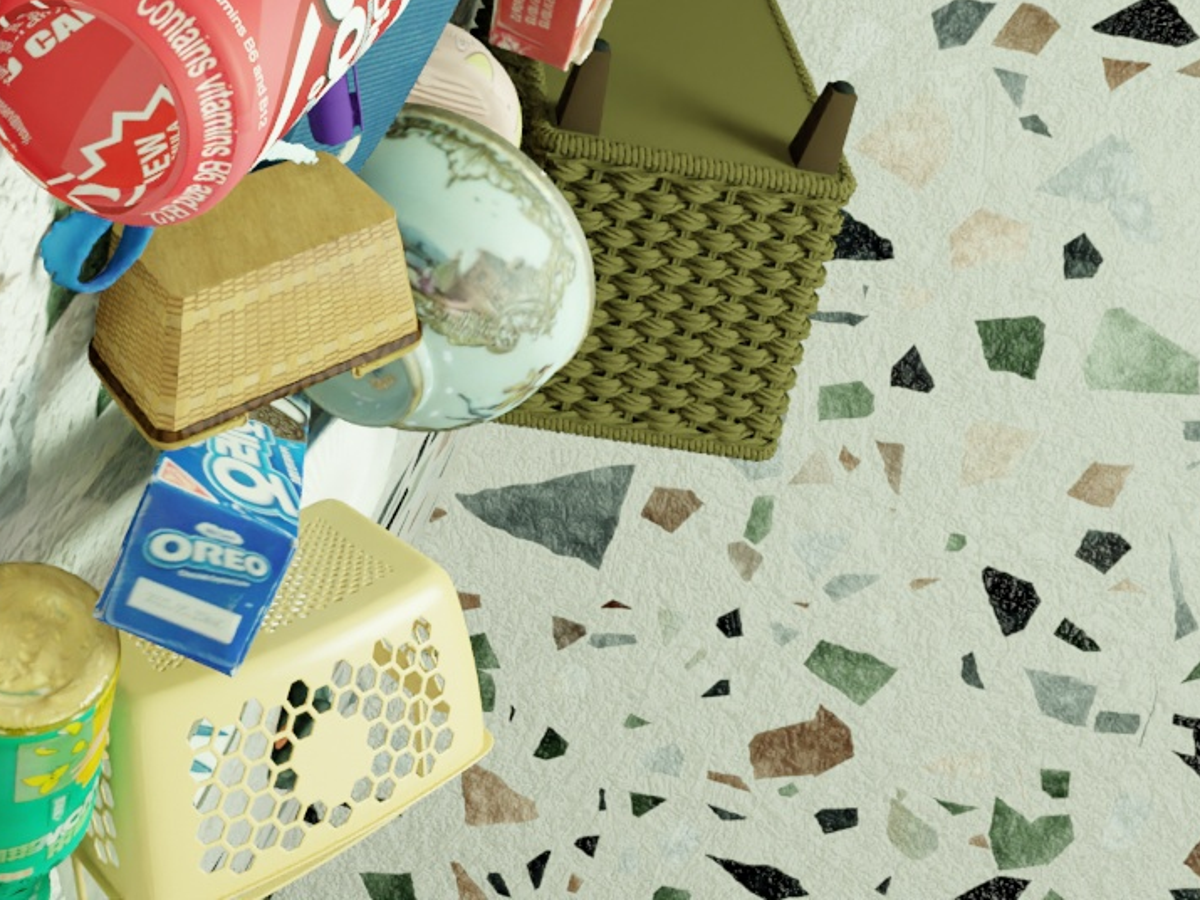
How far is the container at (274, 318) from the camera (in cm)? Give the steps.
Edge pixels: (91, 364), (399, 231)
Real span ≈ 11.9 cm
Span in pixels = √((399 - 91)² + (364 - 231)²) = 335 px
Focal length ≈ 1540 px
Depth = focal length · real span / span in pixels = 1540 · 11.9 / 335 = 54.7 cm
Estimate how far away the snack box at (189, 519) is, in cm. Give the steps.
Edge pixels: (288, 398), (180, 656)
Real span ≈ 11.2 cm
Span in pixels = √((288 - 180)² + (656 - 398)²) = 280 px
Depth = focal length · real span / span in pixels = 1540 · 11.2 / 280 = 61.6 cm
